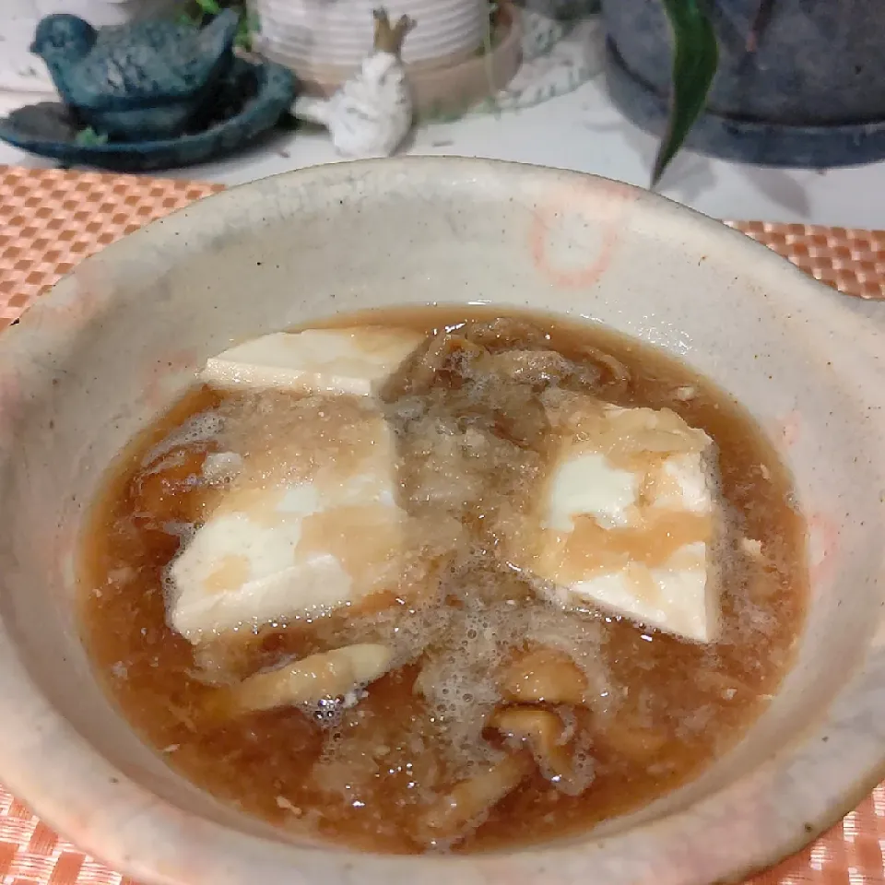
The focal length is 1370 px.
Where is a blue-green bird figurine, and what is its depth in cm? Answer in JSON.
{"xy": [135, 72], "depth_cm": 39.9}
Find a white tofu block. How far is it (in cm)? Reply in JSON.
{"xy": [630, 519], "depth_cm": 28.2}
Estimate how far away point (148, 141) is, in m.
0.402
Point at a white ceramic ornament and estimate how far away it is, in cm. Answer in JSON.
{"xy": [368, 98], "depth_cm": 41.1}
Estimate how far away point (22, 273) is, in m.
0.351
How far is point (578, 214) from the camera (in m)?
0.323
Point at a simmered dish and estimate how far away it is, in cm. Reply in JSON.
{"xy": [442, 579], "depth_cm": 28.1}
